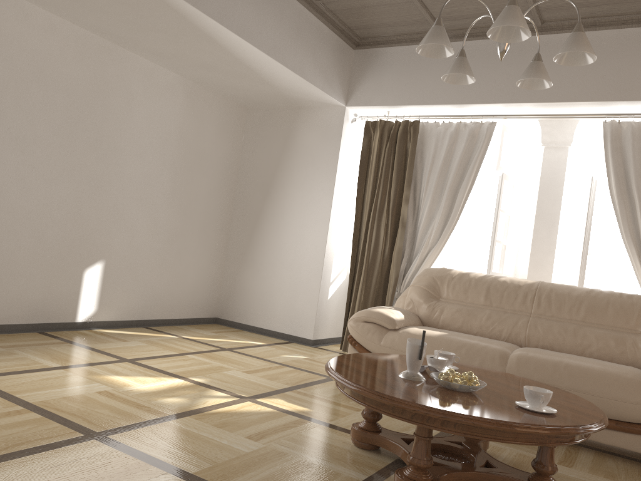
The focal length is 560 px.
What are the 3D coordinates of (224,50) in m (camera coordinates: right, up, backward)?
(-0.73, 1.45, -4.23)

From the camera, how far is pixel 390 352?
3.53 m

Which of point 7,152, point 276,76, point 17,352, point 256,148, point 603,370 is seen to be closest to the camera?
point 603,370

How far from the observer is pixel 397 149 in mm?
5099

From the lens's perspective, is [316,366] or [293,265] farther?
[293,265]

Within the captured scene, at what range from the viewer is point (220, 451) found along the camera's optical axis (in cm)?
227

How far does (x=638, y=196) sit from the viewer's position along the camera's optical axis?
412cm

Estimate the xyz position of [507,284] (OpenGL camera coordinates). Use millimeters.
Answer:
(1320, -306, -3909)

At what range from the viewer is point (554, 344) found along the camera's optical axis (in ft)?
11.6

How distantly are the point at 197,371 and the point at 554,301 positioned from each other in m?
2.39

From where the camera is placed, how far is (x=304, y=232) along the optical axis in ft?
17.7

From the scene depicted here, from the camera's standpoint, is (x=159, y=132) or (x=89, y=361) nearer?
(x=89, y=361)

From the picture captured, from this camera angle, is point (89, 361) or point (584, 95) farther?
point (584, 95)

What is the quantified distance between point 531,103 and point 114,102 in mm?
3361

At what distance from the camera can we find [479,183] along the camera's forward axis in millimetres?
5600

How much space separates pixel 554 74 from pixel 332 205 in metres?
2.19

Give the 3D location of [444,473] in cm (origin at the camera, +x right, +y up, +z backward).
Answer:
(48, -90, -215)

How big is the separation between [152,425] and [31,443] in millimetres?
511

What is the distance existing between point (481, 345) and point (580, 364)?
0.54m

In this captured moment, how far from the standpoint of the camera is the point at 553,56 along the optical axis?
4387 mm

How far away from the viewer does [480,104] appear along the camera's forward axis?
4.67 meters

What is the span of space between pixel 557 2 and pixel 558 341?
7.90ft

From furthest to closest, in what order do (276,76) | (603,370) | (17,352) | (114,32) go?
(276,76) > (114,32) > (17,352) > (603,370)
